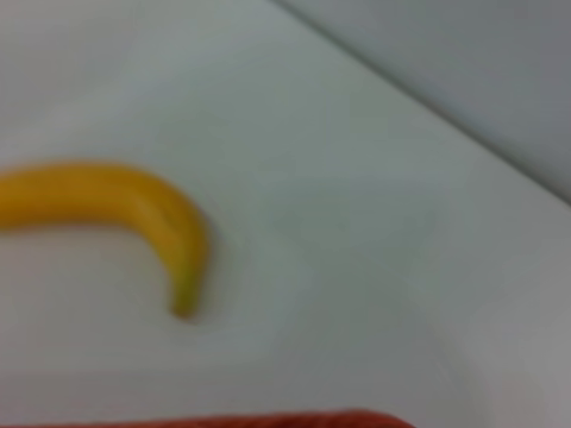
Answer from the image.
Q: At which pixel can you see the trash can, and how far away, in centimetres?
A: Can't see any trash can.
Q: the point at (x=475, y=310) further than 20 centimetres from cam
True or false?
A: True.
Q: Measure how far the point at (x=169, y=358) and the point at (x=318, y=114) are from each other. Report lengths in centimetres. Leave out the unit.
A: 20.6
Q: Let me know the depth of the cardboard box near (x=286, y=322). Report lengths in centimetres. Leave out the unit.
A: Not found.
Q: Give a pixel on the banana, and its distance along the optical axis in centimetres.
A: (x=96, y=211), 45.8 centimetres
